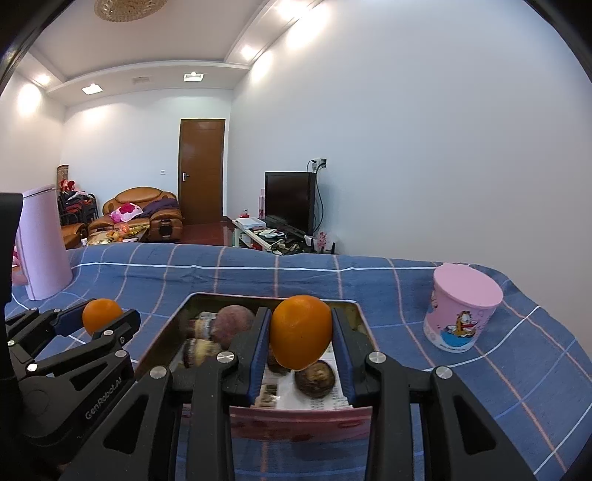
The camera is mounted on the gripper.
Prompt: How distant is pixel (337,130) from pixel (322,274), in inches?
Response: 55.9

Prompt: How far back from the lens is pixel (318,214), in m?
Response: 1.673

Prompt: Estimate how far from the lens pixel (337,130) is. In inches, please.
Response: 55.0

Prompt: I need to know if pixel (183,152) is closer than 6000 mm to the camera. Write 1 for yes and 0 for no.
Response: 1

